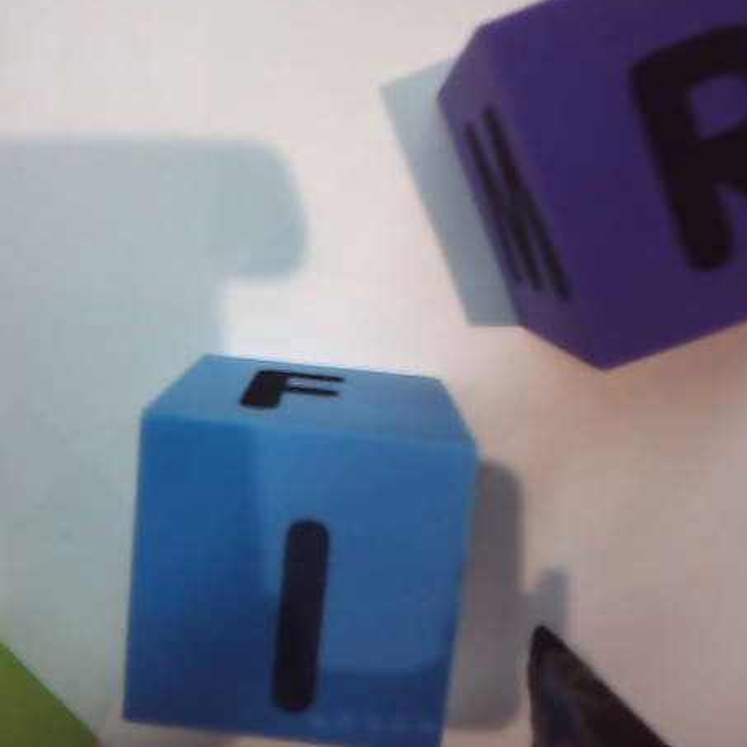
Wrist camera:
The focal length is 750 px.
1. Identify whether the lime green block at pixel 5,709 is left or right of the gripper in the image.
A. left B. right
A
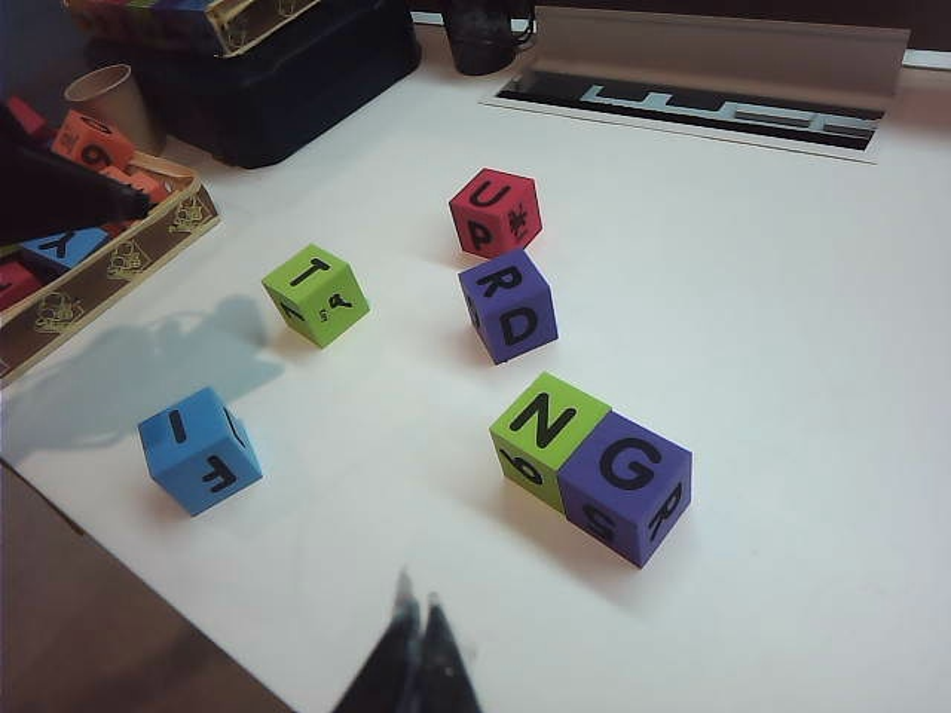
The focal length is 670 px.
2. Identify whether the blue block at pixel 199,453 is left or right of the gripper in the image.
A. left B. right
A
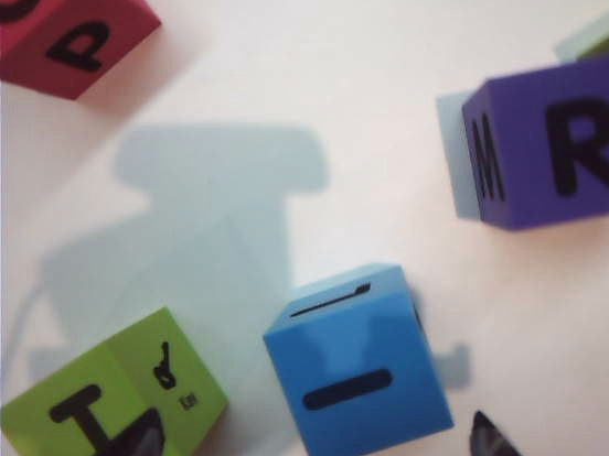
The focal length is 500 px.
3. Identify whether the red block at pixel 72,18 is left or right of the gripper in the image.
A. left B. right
A
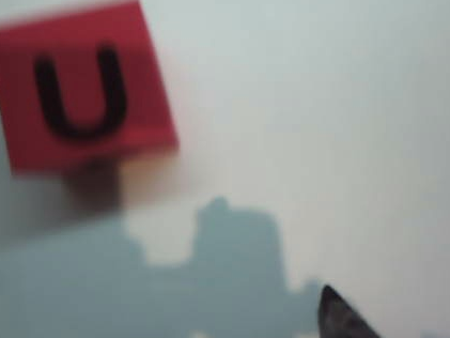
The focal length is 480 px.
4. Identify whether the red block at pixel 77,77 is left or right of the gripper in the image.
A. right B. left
B
